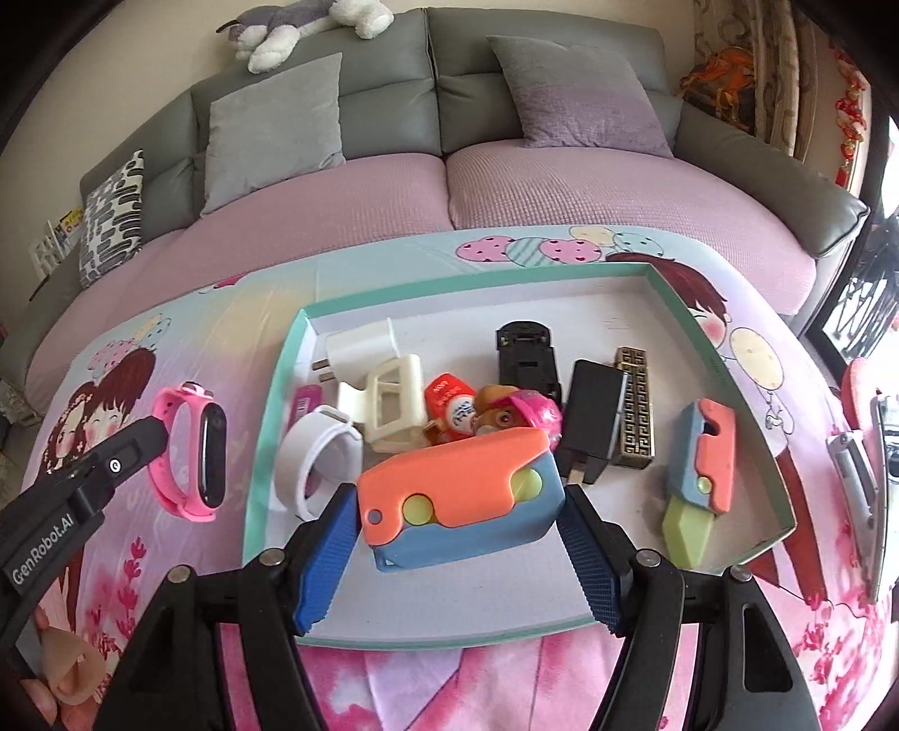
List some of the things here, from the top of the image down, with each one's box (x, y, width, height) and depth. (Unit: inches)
1. white shallow tray: [244, 264, 551, 385], 5.7 in
2. white power adapter: [312, 318, 88, 70], 7.7 in
3. black plastic part: [496, 321, 66, 88], 7.7 in
4. black plastic part: [555, 359, 73, 125], 6.1 in
5. white wristband: [274, 405, 89, 116], 5.9 in

